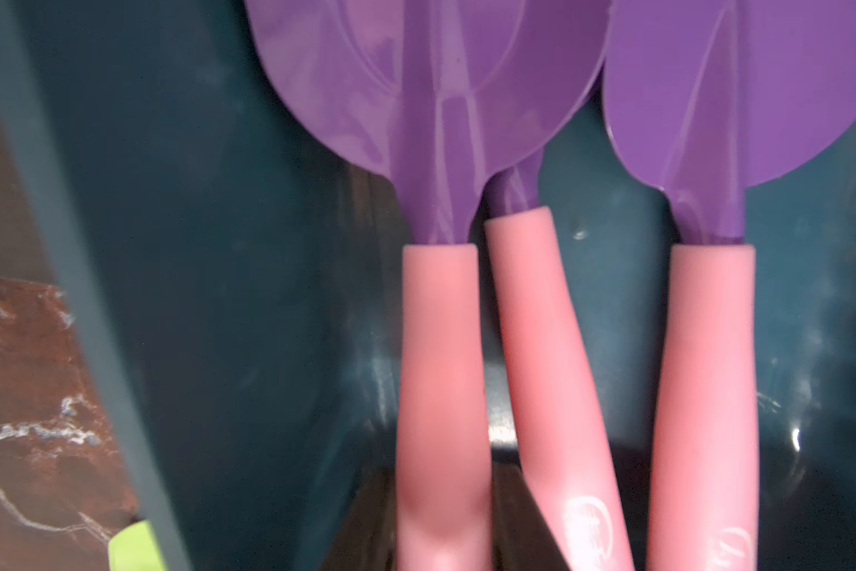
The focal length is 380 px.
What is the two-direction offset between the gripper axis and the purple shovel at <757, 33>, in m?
right 0.068m, up 0.095m
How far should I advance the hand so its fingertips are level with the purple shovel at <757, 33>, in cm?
3.3cm
